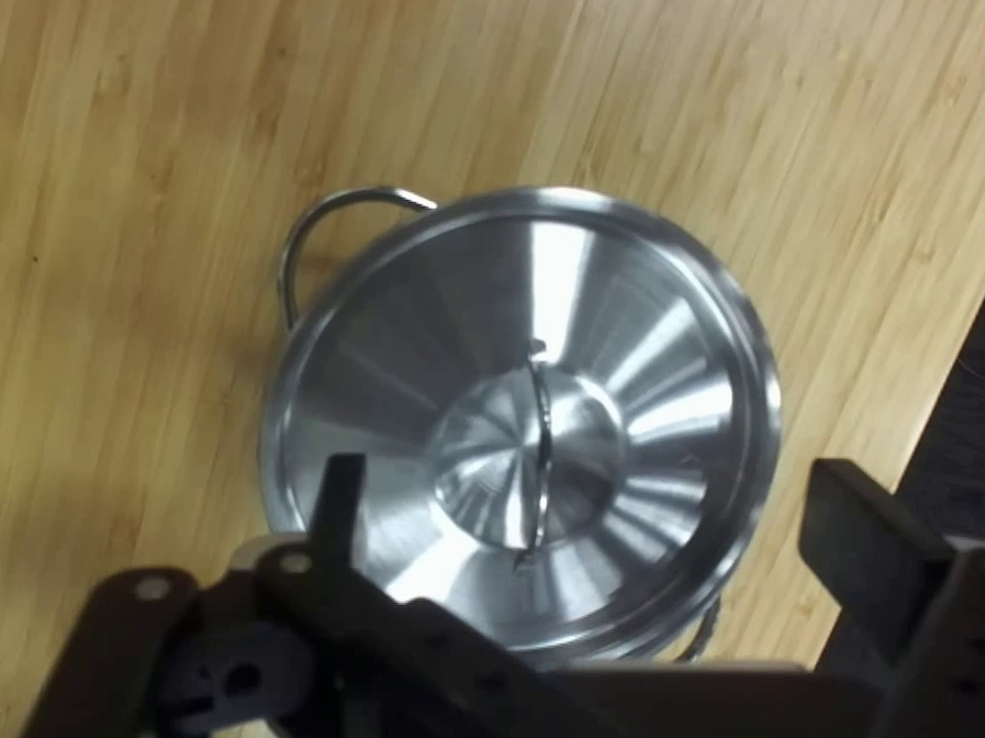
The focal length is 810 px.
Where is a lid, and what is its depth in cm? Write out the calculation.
Position in the image: (484, 417)
Edges: (266, 392), (779, 451)
Apparent size = √((779 - 266)² + (451 - 392)²) = 516 px
True size ≈ 11.9 cm
Depth = focal length · true size / apparent size = 810 · 11.9 / 516 = 18.7 cm
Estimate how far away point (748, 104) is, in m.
0.229
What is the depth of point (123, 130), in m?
0.212
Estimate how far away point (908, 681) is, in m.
0.084
